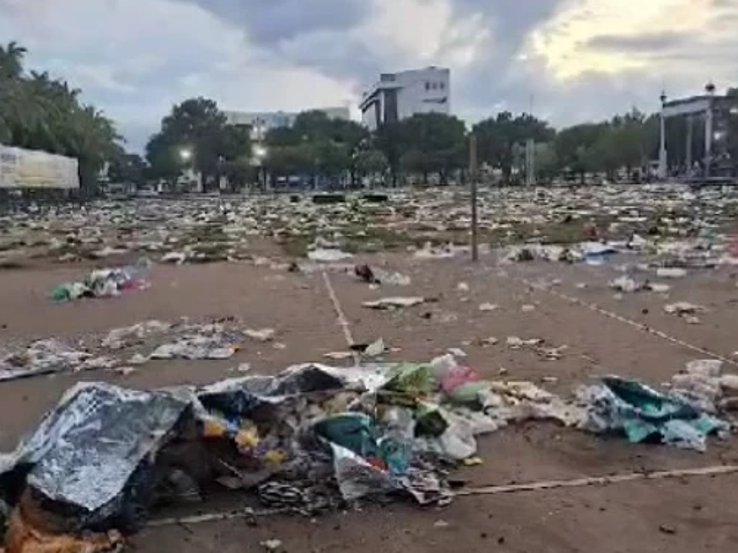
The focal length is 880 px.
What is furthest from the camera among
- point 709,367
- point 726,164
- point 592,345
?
point 726,164

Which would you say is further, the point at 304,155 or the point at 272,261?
the point at 304,155

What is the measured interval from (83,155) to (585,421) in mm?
65159

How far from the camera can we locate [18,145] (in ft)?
164

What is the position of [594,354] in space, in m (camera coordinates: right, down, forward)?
(1.62, 0.56, 6.35)

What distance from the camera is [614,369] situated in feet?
19.2

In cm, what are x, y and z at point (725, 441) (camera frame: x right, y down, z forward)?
(171, 79, 423)

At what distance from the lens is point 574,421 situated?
15.1 ft

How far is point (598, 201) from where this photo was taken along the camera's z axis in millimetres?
31196

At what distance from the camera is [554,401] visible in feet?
16.4

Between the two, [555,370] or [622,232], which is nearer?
[555,370]

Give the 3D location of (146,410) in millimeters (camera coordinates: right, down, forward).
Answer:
(-913, 552, 3641)

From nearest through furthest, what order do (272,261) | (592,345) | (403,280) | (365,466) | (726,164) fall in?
(365,466) → (592,345) → (403,280) → (272,261) → (726,164)

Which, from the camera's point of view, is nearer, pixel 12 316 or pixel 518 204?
pixel 12 316

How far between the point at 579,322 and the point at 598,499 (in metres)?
4.24

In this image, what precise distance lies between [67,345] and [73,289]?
3.06m

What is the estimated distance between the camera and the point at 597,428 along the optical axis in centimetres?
445

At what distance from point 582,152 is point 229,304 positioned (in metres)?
68.9

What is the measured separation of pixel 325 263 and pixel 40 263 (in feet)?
17.2

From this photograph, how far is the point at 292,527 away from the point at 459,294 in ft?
21.2

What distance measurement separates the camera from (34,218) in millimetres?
33460

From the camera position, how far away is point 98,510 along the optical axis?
330 cm

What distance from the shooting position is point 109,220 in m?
30.1
